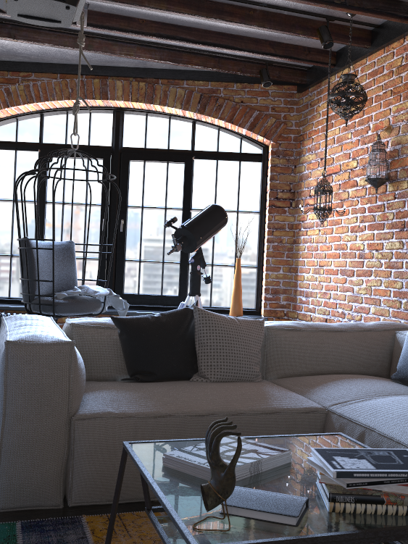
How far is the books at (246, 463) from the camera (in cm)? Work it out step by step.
Edge pixels: (162, 455), (291, 459)
Actual size ~ 36.3 cm
Size in the image = sqrt((291 - 162)**2 + (459 - 455)**2) = 129 px
Focal length ~ 640 px
Depth = focal length * actual size / size in the image = 640 * 36.3 / 129 = 180.1 cm
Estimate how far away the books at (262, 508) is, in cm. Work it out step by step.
Edge pixels: (226, 500), (303, 513)
Actual size ~ 17.9 cm
Size in the image = sqrt((303 - 226)**2 + (513 - 500)**2) = 78 px
Depth = focal length * actual size / size in the image = 640 * 17.9 / 78 = 146.9 cm
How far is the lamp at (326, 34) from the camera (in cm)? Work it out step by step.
Edge pixels: (327, 19), (326, 49)
Actual size ~ 21.0 cm
Size in the image = sqrt((327 - 326)**2 + (49 - 19)**2) = 30 px
Depth = focal length * actual size / size in the image = 640 * 21.0 / 30 = 448.0 cm
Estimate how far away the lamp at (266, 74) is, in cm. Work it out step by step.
Edge pixels: (263, 66), (268, 88)
Actual size ~ 18.7 cm
Size in the image = sqrt((268 - 263)**2 + (88 - 66)**2) = 23 px
Depth = focal length * actual size / size in the image = 640 * 18.7 / 23 = 520.3 cm
